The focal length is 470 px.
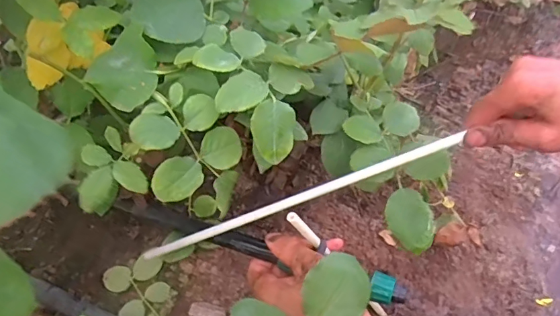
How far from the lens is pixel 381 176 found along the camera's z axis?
1.355 ft

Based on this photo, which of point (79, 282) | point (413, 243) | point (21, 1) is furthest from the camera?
point (79, 282)

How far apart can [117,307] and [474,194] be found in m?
0.52

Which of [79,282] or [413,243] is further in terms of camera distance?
[79,282]

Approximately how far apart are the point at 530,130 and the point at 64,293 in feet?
1.43

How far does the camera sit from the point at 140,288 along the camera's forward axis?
1.489 feet

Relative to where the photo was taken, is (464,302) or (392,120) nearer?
(392,120)

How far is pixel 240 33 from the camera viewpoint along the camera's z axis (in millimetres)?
324

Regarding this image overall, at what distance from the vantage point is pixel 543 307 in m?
0.61

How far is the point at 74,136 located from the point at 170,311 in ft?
0.64

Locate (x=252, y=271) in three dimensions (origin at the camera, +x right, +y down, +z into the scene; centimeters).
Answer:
(-2.4, 9.9, 40.7)

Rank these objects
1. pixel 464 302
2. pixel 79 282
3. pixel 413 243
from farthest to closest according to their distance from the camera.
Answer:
pixel 464 302
pixel 79 282
pixel 413 243

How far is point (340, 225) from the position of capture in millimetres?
554

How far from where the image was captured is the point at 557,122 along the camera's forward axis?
1.126ft

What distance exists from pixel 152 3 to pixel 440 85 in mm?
751

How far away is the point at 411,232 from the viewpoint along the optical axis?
0.42 metres

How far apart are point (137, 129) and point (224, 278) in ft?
0.75

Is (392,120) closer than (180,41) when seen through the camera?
No

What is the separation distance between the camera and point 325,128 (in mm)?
435

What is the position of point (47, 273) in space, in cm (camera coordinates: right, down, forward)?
(-23.2, 11.5, 46.6)

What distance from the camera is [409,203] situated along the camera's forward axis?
1.384 ft

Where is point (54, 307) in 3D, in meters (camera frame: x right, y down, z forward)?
(-0.211, 0.140, 0.439)

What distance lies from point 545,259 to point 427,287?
205 mm
